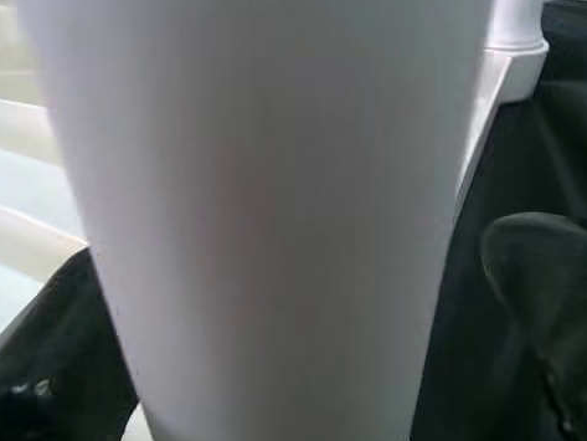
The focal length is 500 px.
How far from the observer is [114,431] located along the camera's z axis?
2.60 inches

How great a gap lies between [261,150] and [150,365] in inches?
1.29

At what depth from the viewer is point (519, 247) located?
8.6 centimetres

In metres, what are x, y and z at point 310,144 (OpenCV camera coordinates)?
(0.002, -0.007, 0.044)

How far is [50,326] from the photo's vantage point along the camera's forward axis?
6.3 centimetres

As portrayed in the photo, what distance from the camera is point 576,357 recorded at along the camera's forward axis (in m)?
0.069

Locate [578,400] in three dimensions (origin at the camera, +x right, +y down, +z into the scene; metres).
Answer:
(0.038, 0.024, 0.068)

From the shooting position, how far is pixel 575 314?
0.232 ft

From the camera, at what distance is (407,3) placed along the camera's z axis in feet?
0.130

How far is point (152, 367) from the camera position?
0.203ft

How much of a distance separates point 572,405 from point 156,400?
0.055 meters

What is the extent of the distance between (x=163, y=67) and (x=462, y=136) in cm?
3.2

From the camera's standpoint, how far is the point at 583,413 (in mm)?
67

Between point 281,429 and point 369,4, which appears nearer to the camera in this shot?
point 369,4

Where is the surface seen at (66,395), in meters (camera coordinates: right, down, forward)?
(-0.026, 0.020, 0.059)

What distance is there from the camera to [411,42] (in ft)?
0.136

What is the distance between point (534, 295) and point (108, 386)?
0.209 feet

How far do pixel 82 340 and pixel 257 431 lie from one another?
24 mm
